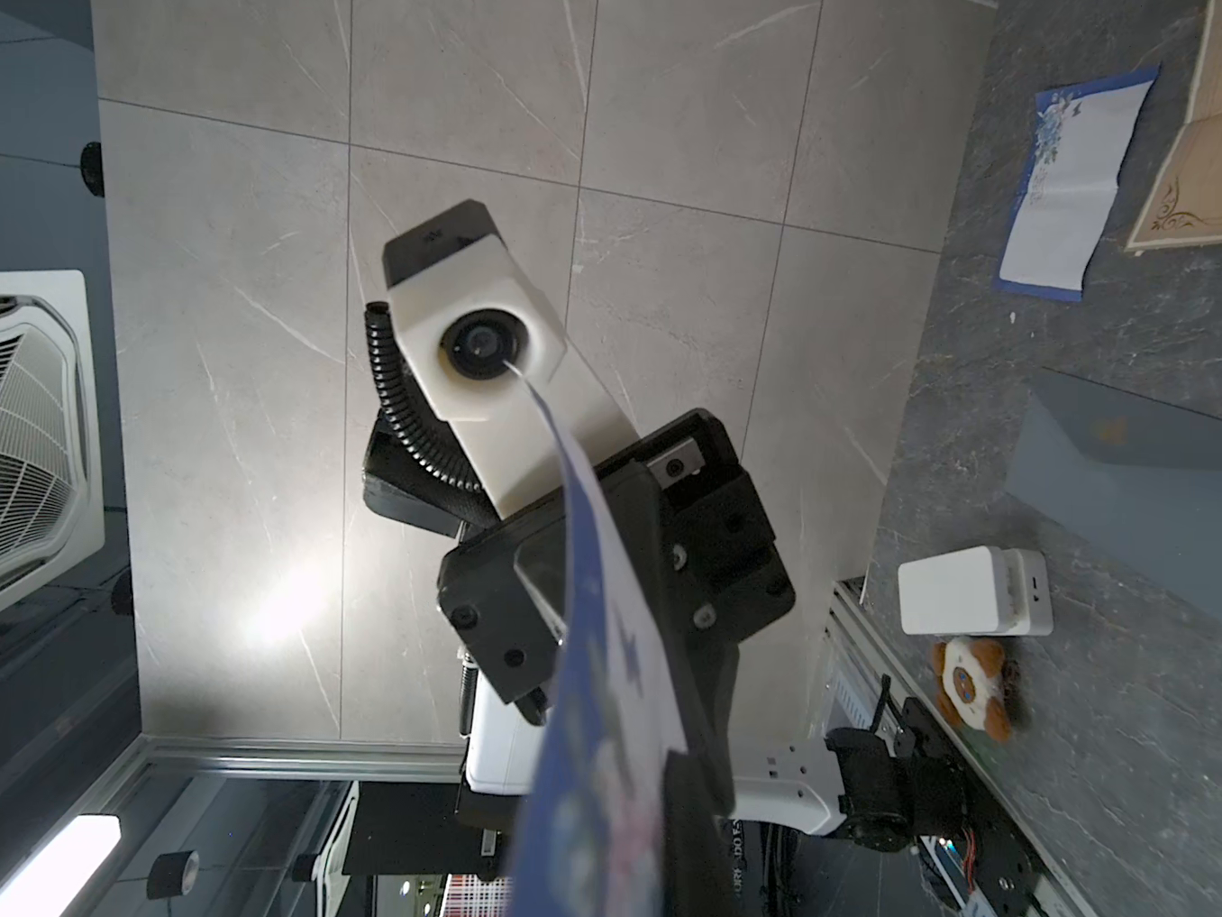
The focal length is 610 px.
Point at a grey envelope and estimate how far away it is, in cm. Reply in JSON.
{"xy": [1174, 487], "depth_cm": 40.8}
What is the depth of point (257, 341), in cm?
69.3
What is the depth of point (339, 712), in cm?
82.5
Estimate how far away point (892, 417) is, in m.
0.82
